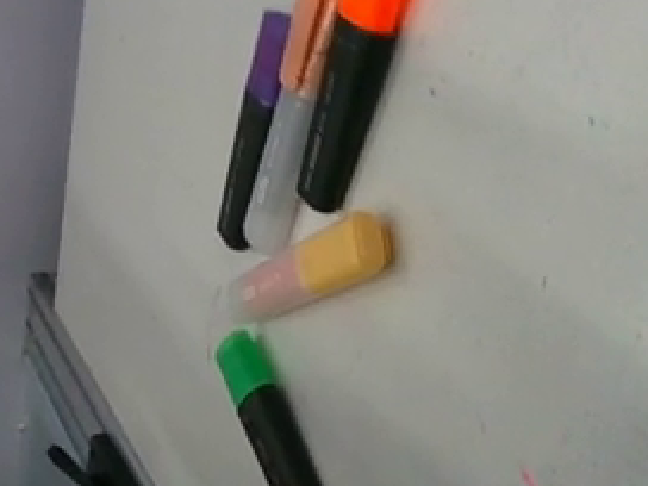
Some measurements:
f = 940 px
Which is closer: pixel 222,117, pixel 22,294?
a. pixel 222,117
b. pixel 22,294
a

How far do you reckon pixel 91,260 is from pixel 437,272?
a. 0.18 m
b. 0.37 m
b

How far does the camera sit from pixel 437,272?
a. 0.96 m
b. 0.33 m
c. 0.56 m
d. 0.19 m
b

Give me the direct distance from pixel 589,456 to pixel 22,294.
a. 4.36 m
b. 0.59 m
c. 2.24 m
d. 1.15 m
b

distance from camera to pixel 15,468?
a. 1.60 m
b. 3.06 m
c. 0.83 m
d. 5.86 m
c

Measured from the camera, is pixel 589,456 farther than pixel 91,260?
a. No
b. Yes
a

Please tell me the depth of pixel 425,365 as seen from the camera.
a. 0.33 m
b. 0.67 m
a

